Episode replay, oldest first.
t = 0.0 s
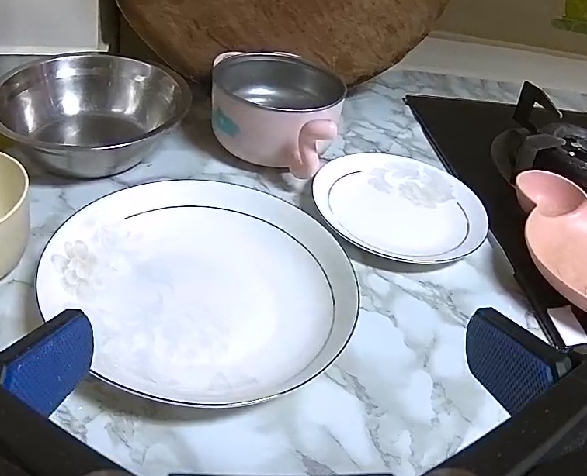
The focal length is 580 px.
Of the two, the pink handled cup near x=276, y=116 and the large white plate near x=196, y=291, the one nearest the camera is the large white plate.
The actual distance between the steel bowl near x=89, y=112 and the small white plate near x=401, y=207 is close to 31.2cm.
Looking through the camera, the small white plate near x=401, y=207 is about 51.9cm away.
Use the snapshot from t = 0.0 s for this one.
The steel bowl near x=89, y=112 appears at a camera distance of 53.7cm.
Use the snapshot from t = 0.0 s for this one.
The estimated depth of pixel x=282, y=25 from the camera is 58.1cm.
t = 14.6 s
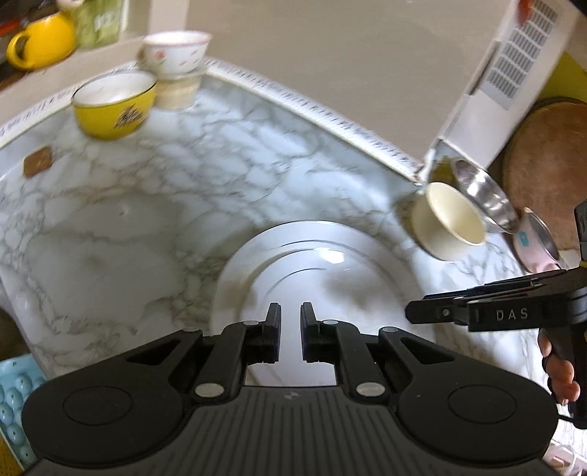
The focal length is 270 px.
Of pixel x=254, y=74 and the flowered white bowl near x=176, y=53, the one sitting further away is pixel x=254, y=74.
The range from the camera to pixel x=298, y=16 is 28.4cm.
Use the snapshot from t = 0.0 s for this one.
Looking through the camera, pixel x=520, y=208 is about 53.7cm away.
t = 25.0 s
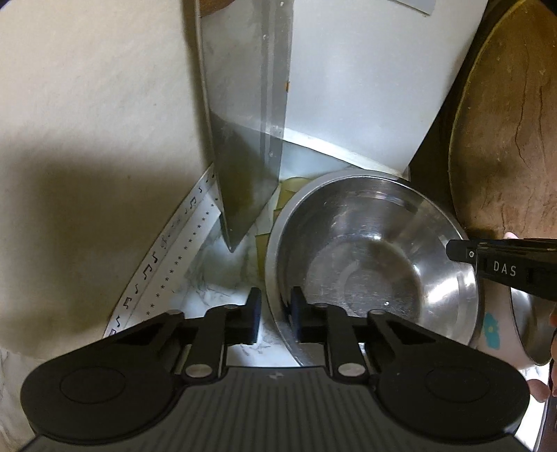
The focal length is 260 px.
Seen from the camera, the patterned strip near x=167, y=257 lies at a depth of 15.6cm.
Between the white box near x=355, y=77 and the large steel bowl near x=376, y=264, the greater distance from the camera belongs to the large steel bowl.
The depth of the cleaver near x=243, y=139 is 15.7cm.
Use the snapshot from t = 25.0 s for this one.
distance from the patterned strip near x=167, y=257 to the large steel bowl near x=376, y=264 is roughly 17.4cm
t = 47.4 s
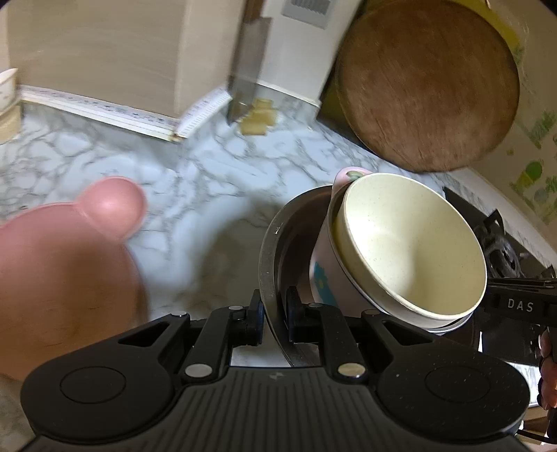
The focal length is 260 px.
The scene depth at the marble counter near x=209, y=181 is 33.8cm.
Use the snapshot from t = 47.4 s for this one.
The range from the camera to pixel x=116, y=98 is 26.9cm.
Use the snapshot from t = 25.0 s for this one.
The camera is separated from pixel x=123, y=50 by 6.3cm.
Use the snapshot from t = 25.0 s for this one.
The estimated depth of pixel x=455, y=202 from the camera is 21.5cm.
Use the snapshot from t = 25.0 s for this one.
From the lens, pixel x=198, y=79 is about 11.5cm away.
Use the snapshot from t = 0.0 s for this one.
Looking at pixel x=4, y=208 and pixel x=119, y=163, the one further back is pixel x=119, y=163.
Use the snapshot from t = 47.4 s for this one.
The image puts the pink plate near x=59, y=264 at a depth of 18.3cm.
